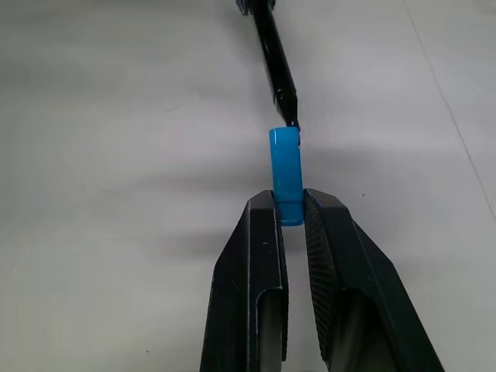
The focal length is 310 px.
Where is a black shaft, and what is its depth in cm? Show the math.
Pixel: (280, 75)
Edges: (266, 67), (286, 62)
Span in the image = sqrt((286 - 266)^2 + (67 - 62)^2) = 21 px
Real span ≈ 1.0 cm
Distance = focal length * real span / span in the image = 310 * 1.0 / 21 = 14.8 cm
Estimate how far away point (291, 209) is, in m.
0.098
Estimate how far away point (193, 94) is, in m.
0.216
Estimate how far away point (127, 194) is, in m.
0.176
